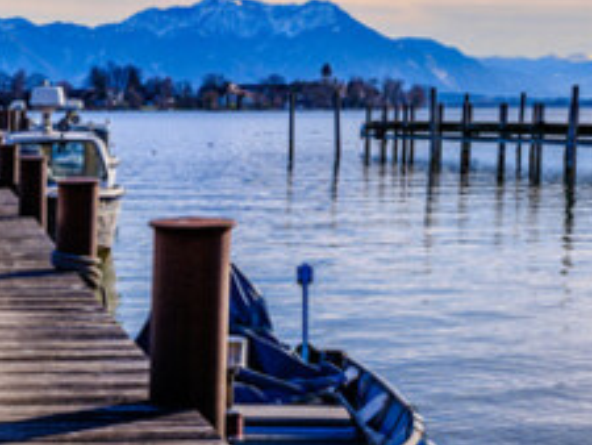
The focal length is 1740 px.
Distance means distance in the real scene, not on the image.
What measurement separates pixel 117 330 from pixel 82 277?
3.01m

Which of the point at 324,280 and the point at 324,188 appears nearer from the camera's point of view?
the point at 324,280

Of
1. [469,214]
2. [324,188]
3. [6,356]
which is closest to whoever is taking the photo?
[6,356]

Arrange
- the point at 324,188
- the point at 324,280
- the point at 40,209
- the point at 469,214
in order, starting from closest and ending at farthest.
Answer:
the point at 40,209
the point at 324,280
the point at 469,214
the point at 324,188

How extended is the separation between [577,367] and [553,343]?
6.23ft

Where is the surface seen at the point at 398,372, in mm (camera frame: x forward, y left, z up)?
(19822, -1157, -1707)

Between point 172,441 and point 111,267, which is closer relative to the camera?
point 172,441

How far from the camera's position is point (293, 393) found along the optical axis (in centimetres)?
1323

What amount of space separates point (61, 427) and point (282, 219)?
37363 mm

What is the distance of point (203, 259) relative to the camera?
8.13 metres

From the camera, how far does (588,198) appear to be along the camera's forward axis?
178ft

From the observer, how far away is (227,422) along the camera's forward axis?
9094mm

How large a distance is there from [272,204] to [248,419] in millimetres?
41194

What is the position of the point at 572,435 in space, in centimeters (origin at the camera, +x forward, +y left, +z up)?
(1629, -256, -199)

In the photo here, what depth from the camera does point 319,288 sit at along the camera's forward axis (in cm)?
2839

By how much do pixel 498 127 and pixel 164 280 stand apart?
69.8 m

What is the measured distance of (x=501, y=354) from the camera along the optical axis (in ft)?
69.9

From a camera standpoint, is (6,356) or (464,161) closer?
(6,356)

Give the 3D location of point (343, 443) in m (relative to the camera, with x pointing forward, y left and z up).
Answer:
(12.26, -0.33, -1.56)

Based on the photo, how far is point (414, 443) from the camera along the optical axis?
10627mm

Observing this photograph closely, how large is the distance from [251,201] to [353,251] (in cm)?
2000

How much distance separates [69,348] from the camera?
10113mm

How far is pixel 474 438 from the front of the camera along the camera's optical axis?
1613 cm
